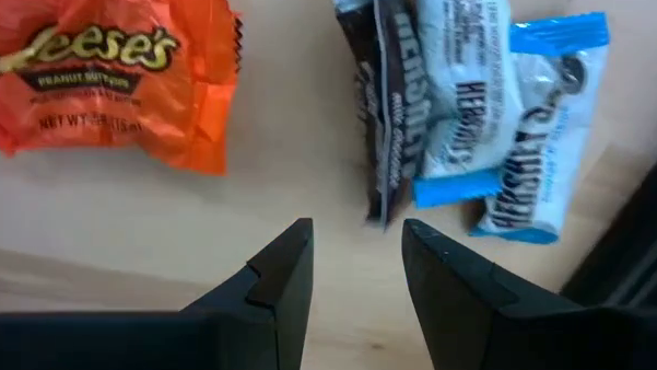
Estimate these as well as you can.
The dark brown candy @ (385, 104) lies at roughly 10.2 cm from the camera.
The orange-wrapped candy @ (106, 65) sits 9.4 cm from the camera.
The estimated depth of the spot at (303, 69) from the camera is 11.6 cm.
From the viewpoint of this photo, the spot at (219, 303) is 6.1 cm away.
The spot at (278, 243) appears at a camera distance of 8.7 cm.
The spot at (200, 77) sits 9.9 cm from the camera.
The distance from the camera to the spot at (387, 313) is 17.2 cm.
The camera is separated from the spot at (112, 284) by 14.3 cm.
